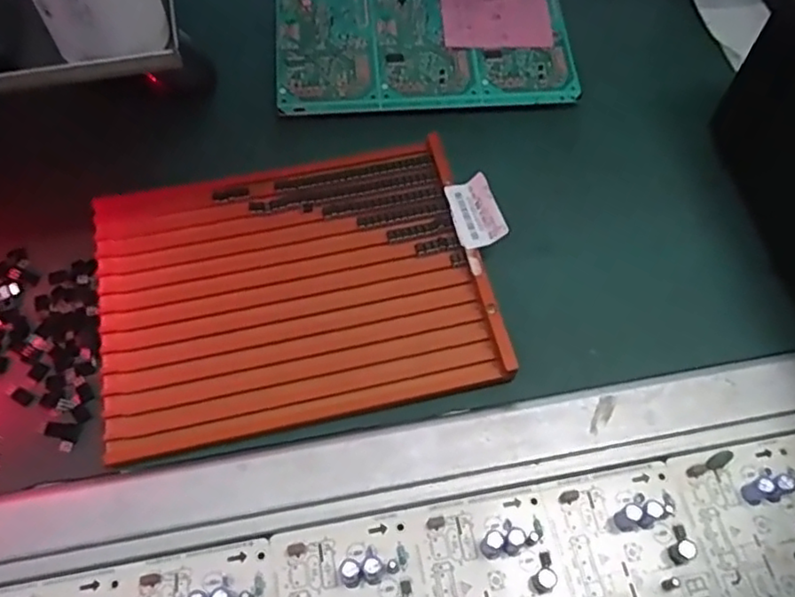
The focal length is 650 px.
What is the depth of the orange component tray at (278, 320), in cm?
41.2
